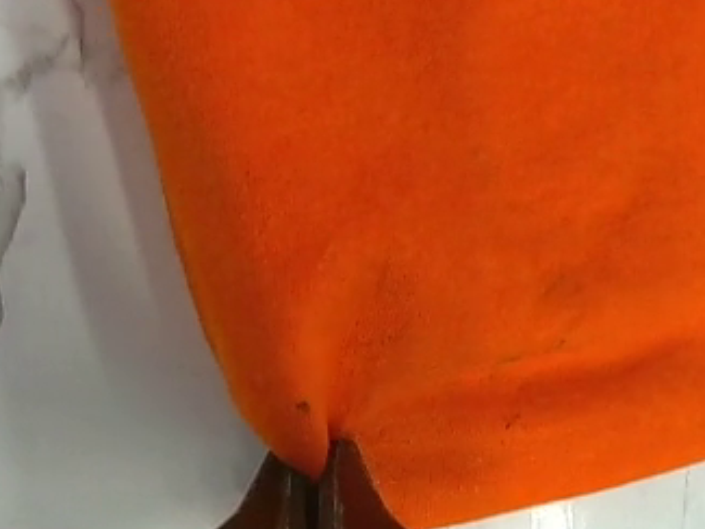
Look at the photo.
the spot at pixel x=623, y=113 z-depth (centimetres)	14.5
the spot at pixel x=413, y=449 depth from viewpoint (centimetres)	14.8
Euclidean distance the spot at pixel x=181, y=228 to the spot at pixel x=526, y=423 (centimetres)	7.2
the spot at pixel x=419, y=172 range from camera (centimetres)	13.5
